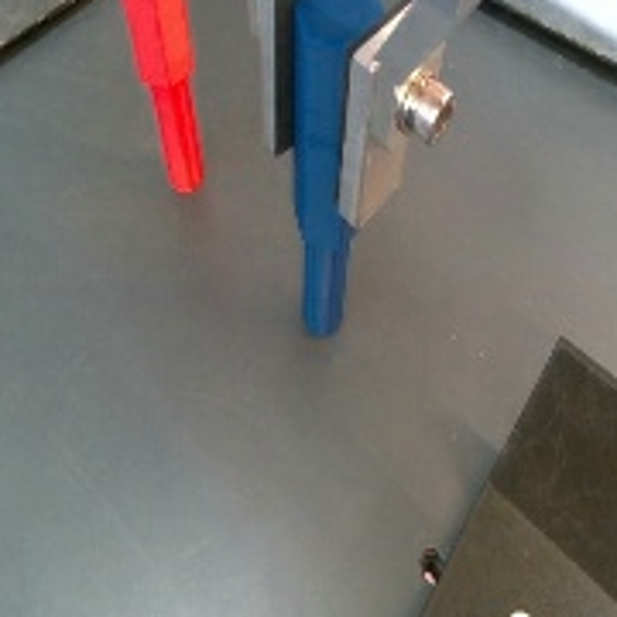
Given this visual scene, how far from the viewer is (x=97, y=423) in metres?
0.185

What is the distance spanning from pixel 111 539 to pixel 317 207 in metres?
0.101

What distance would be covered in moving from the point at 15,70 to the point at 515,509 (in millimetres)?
273

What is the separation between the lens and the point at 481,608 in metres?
0.156

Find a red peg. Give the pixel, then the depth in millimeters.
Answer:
(152, 18), 172 millimeters

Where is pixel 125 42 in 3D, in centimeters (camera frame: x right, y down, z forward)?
(-9.7, -10.6, 27.5)

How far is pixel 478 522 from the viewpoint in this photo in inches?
6.56

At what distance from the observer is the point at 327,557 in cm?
16.8

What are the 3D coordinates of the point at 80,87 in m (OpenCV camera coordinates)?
(-0.114, -0.083, 0.260)

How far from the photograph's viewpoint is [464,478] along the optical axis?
7.04 inches

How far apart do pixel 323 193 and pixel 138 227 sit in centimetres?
10.3

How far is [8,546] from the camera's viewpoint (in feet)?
0.552

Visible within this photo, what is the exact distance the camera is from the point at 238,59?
26.9 cm

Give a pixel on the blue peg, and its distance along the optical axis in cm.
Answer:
(323, 149), 14.0 cm

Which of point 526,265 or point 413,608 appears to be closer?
point 413,608

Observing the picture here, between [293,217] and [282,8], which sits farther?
[293,217]

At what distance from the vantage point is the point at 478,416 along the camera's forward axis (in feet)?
0.616

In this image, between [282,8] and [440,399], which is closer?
[282,8]
